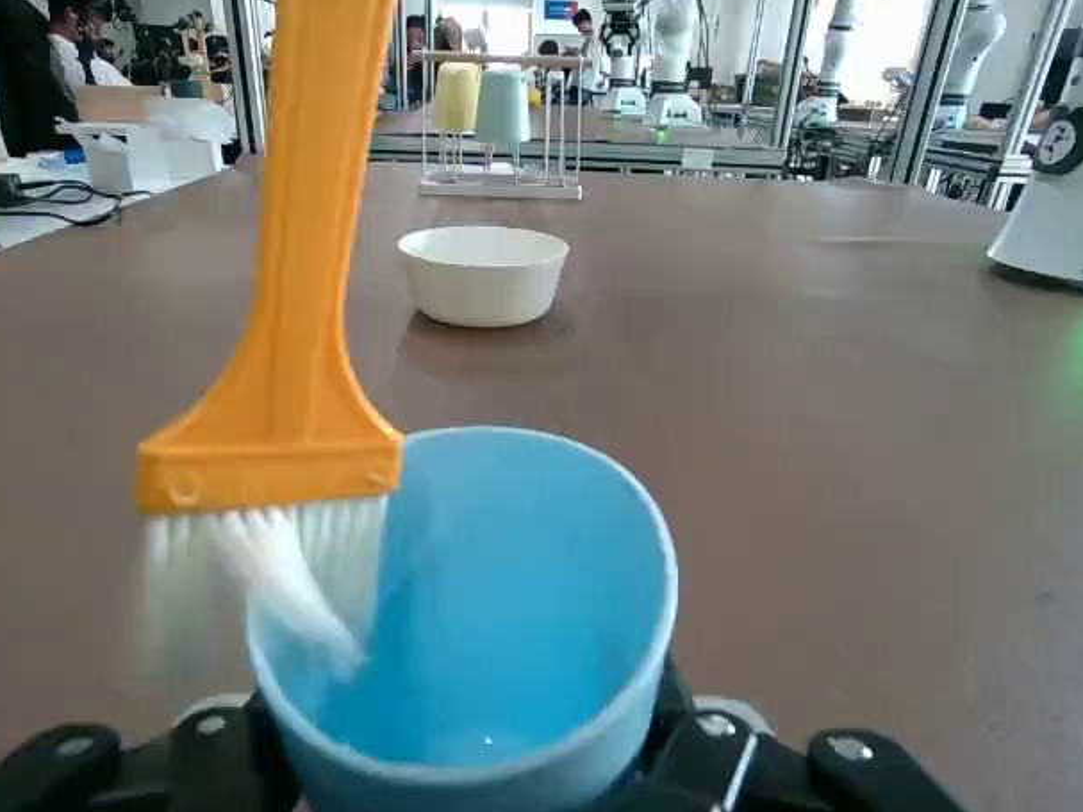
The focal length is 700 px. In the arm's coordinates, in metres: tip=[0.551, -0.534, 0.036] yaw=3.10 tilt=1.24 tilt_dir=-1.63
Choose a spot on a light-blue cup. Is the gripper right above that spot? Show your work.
Light-blue cup: pixel (495, 712)
Where the gripper would land: (487, 648)
Gap right in the picture ≈ 0.002 m
Gap up in the picture ≈ -0.001 m
Picture right, in the arm's axes = (cos(yaw), sin(yaw)) = (cos(3.10), sin(3.10)) = (-0.999, 0.042)
Picture up, in the arm's axes = (-sin(yaw), cos(yaw)) = (-0.042, -0.999)
Move = gap right * picture right + gap up * picture up = 0.002 * (-0.999, 0.042) + (-0.001) * (-0.042, -0.999) = (-0.002, 0.001) m
Goal = tip + move = (0.551, -0.534) + (-0.002, 0.001) = (0.549, -0.533) m
Distance to move = sqrt((-0.002)^2 + 0.001^2) = 0.002 m
Lined up (within 0.02 m)? 0.002 < 0.02, so yes
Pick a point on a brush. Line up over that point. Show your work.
Brush: pixel (268, 480)
Where the gripper would land: (487, 648)
Gap right in the picture ≈ -0.033 m
Gap up in the picture ≈ -0.023 m, after correcting for the viewing angle (in raw pixels, the point is above the landing spot)
Picture right, in the arm's axes = (cos(yaw), sin(yaw)) = (cos(3.10), sin(3.10)) = (-0.999, 0.042)
Picture up, in the arm's axes = (-sin(yaw), cos(yaw)) = (-0.042, -0.999)
Move = gap right * picture right + gap up * picture up = -0.033 * (-0.999, 0.042) + (-0.023) * (-0.042, -0.999) = (0.034, 0.022) m
Goal = tip + move = (0.551, -0.534) + (0.034, 0.022) = (0.585, -0.512) m
Distance to move = sqrt(0.034^2 + 0.022^2) = 0.040 m
Lined up to begin with (within 0.02 m)? 0.040 >= 0.02, so no
